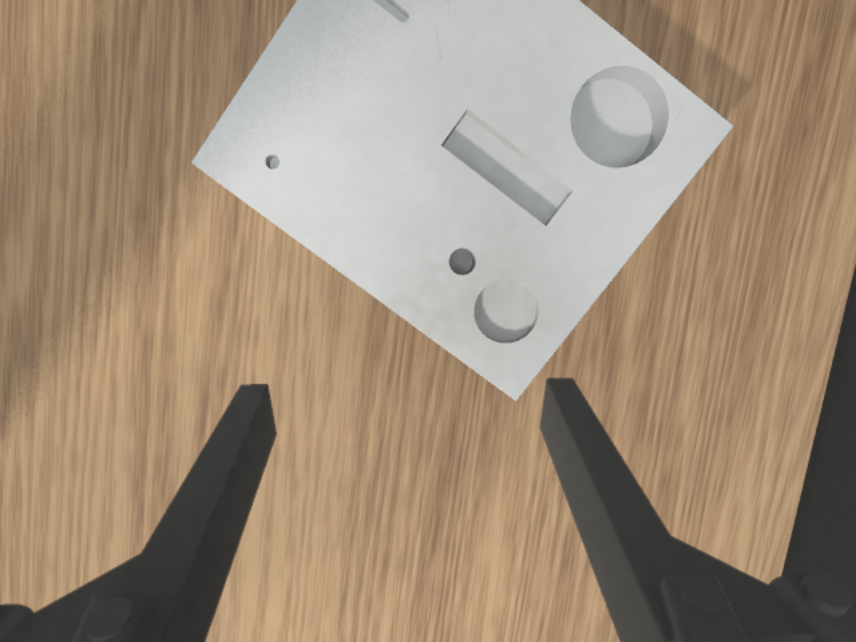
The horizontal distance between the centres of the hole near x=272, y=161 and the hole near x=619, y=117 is 179 millimeters.
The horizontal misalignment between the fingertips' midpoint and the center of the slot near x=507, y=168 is 88 millimeters.
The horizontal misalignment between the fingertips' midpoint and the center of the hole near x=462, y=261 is 35 millimeters.
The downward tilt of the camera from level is 82°.
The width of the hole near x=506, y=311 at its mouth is 35 millimeters.
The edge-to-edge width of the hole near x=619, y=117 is 50 millimeters.
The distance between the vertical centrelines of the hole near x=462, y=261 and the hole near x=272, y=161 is 111 millimeters.
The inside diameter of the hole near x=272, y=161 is 7 millimeters.
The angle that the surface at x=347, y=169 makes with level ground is 0°.
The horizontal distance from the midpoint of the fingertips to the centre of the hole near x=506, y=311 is 44 millimeters.
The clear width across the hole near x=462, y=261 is 14 millimeters.
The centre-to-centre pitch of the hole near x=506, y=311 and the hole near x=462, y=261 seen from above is 36 millimeters.
